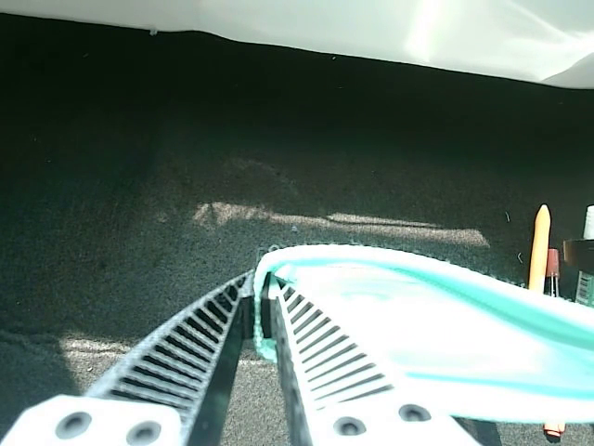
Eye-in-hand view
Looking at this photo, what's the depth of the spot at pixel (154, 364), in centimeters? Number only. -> 9.8
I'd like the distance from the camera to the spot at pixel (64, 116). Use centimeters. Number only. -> 30.8
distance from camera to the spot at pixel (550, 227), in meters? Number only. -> 0.287
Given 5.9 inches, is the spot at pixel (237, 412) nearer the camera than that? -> No.
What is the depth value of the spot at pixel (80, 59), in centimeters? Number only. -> 32.2
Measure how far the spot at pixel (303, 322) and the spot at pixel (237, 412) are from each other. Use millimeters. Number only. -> 167
